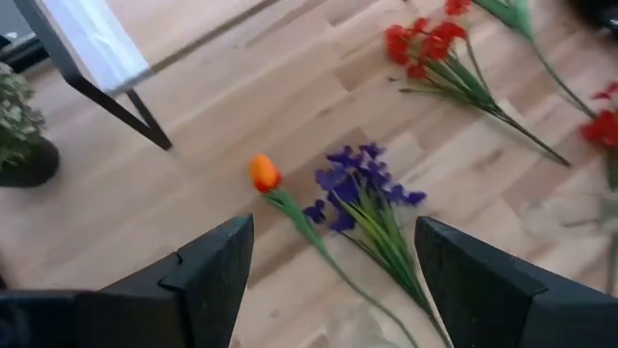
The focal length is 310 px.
Lateral offset, tool tip to the blue flower seen at x=314, y=212 in centimeters? 0.7 left
Lateral offset, tool tip to the orange tulip seen at x=265, y=173 in centimeters? 6.5 left
Quick check: fingertips to the blue flower seen at x=314, y=212, along the approach axis, how far in centimeters? Leave out the unit. 25.0
Along the gripper's forward direction, how far do the fingertips have left to the orange tulip seen at x=265, y=173 in centimeters? Leave out the unit. 24.7
